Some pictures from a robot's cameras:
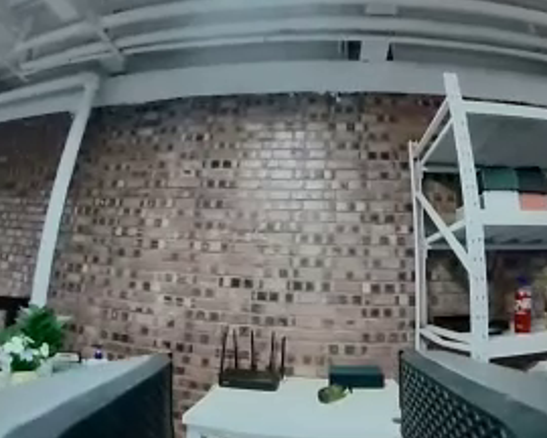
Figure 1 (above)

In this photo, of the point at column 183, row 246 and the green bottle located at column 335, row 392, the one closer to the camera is the green bottle located at column 335, row 392.
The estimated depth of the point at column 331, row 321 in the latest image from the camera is 1.45 metres.
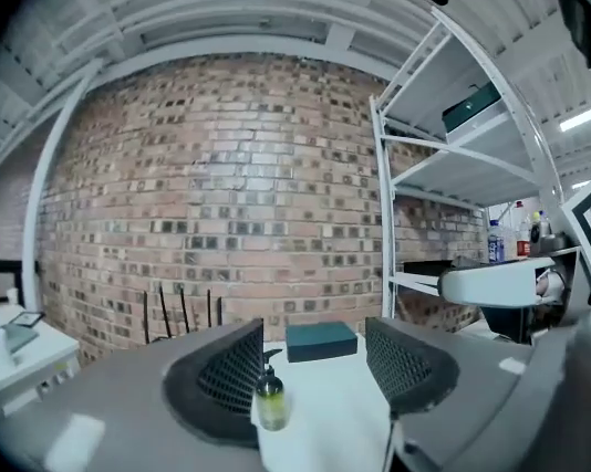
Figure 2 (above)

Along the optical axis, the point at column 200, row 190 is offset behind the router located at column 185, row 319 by 0.13 metres.
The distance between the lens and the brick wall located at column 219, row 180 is 0.66 metres.
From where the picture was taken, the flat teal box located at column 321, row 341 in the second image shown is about 0.49 metres away.
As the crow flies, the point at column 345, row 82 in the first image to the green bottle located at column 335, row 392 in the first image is 1.69 metres.
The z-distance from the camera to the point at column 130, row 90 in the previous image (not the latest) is 1.99 metres.
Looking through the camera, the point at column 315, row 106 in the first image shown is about 1.77 metres away.
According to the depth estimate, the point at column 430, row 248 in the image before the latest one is 1.42 metres from the camera.
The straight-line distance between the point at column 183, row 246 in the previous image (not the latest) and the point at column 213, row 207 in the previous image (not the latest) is 0.27 metres.
